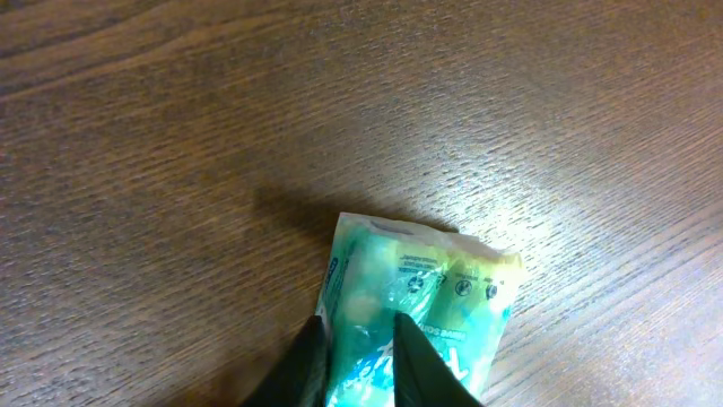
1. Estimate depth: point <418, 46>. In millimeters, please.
105 mm.
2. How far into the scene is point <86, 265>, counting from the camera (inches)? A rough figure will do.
3 in.
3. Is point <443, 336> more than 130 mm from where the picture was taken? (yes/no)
No.
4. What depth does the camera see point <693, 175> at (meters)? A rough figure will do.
0.18 m.
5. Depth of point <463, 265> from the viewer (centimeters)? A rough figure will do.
9 cm.
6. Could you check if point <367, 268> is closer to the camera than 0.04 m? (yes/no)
No.
